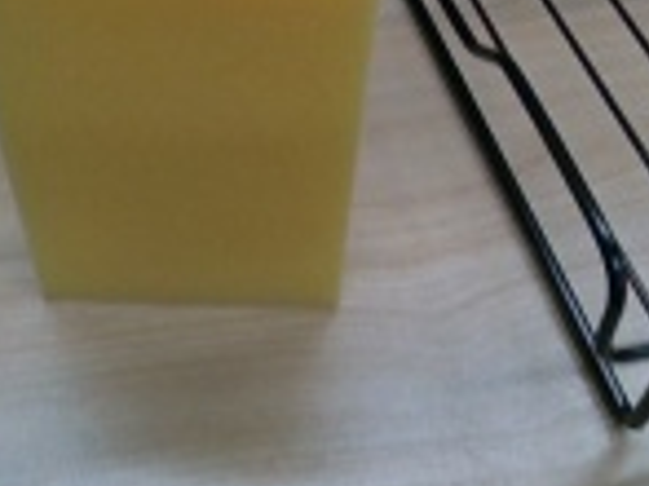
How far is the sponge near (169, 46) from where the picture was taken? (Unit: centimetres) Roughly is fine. 16 centimetres
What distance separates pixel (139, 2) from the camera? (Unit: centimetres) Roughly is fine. 15 centimetres
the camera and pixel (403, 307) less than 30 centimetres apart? yes
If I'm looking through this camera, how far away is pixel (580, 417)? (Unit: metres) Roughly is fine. 0.22 metres
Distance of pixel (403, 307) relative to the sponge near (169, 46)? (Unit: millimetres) 97 millimetres
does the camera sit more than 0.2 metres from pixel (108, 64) no
